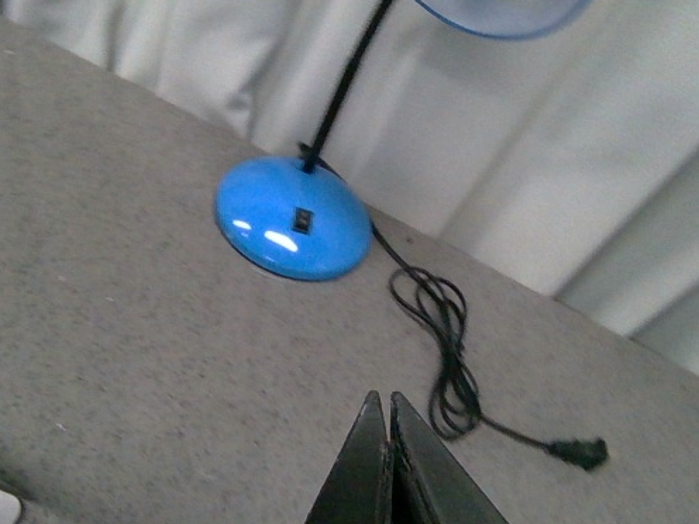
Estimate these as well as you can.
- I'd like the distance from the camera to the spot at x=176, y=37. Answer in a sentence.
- The spot at x=176, y=37 appears at a camera distance of 50.1 centimeters.
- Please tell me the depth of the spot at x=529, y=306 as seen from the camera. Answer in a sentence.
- From the look of it, the spot at x=529, y=306 is 55.4 centimeters from the camera.
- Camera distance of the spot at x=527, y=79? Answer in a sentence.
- The camera depth at the spot at x=527, y=79 is 45.8 centimeters.
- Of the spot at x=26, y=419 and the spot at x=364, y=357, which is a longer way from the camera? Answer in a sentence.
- Of the spot at x=26, y=419 and the spot at x=364, y=357, the one sitting further away is the spot at x=364, y=357.
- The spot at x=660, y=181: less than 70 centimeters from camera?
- Yes
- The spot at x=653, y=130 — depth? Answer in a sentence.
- Relative to the camera, the spot at x=653, y=130 sits at a depth of 44.9 centimeters.
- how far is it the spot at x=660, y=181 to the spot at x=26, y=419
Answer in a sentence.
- Between the spot at x=660, y=181 and the spot at x=26, y=419, the distance is 49.3 centimeters.
